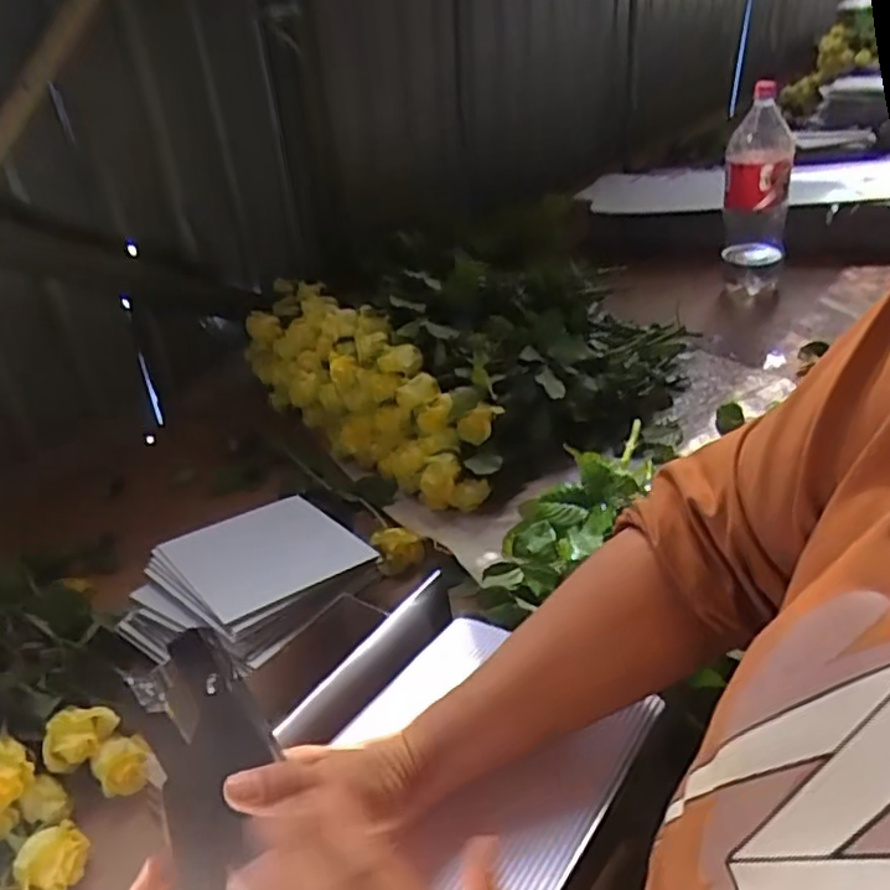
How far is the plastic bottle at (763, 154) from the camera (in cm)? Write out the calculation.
Opposite edges: (764, 79), (753, 243)
Real size ≈ 26.9 cm
Size in pixels = √((764 - 753)² + (243 - 79)²) = 164 px
Focal length ≈ 760 px
Distance from the camera = focal length · real size / size in pixels = 760 · 26.9 / 164 = 124.7 cm
